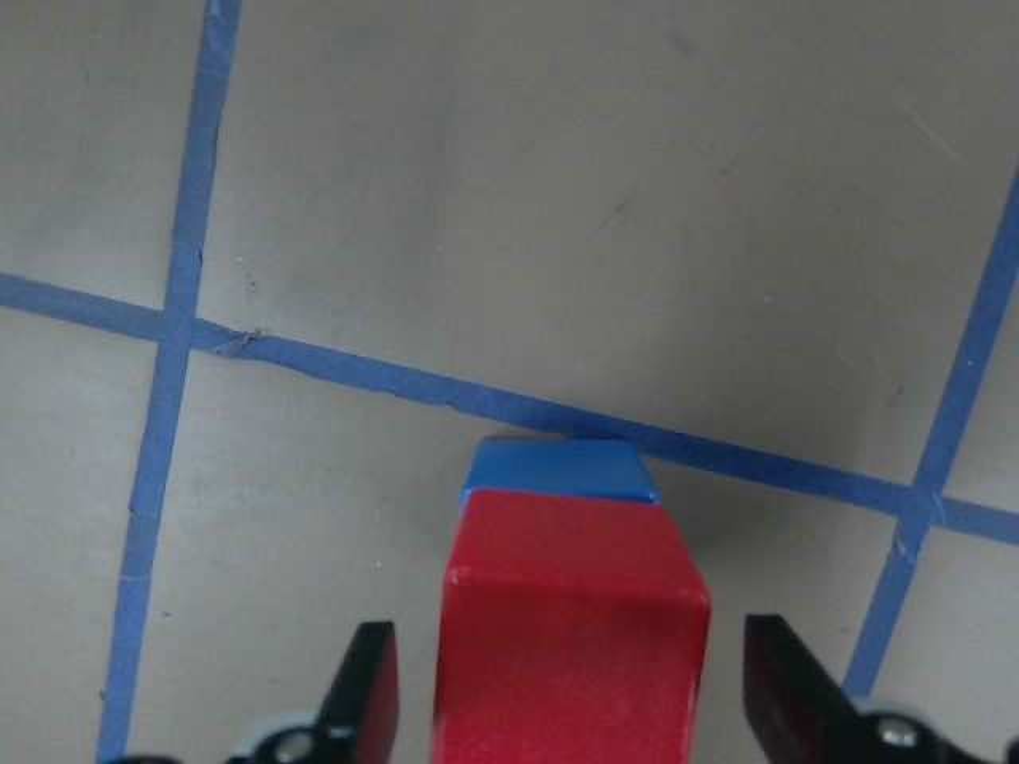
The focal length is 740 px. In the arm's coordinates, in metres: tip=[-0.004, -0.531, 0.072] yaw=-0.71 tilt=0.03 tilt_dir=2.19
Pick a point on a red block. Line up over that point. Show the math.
Red block: pixel (578, 605)
Going straight down, the gripper lands at: (567, 648)
Gap right in the image ≈ 0.001 m
Gap up in the image ≈ 0.020 m
Image right, in the arm's axes = (cos(yaw), sin(yaw)) = (cos(-0.71), sin(-0.71)) = (0.758, -0.652)
Image up, in the arm's axes = (-sin(yaw), cos(yaw)) = (0.652, 0.758)
Move = gap right * image right + gap up * image up = 0.001 * (0.758, -0.652) + 0.020 * (0.652, 0.758) = (0.014, 0.015) m
Goal = tip + move = (-0.004, -0.531) + (0.014, 0.015) = (0.010, -0.516) m
Length of the move = sqrt(0.014^2 + 0.015^2) = 0.021 m
Lined up to begin with (within 0.02 m)? 0.021 >= 0.02, so no
